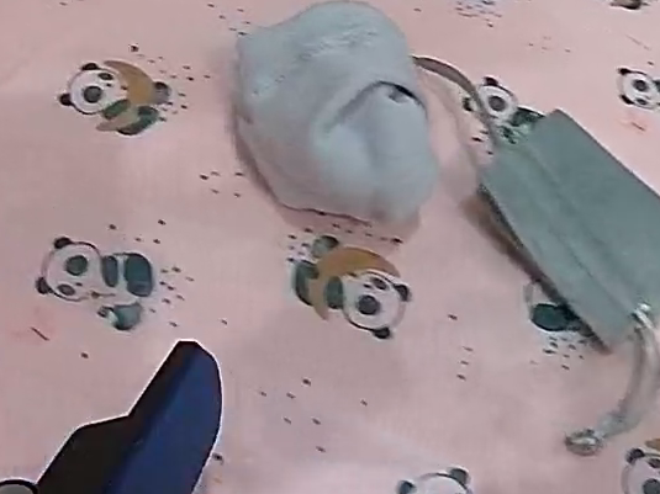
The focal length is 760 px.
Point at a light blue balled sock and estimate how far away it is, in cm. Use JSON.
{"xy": [326, 84], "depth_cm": 20.6}
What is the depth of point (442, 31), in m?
0.301
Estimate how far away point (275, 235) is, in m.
0.227
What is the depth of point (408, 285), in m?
0.230
